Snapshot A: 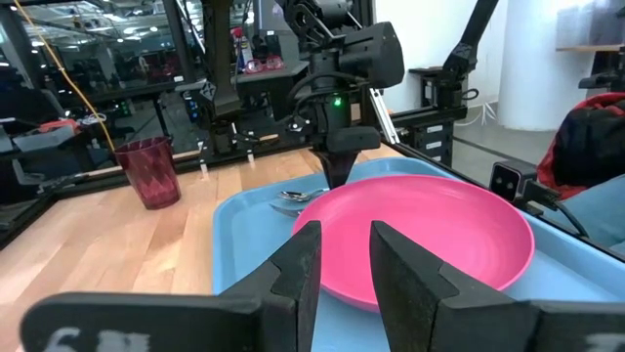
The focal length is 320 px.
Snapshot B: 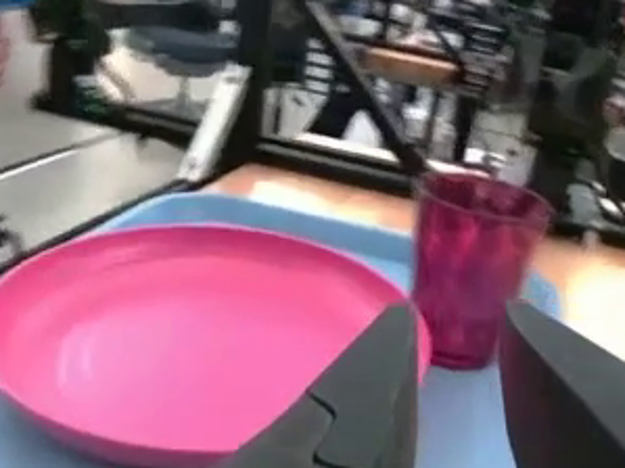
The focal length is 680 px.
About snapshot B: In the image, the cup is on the right.
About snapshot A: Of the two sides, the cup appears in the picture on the left.
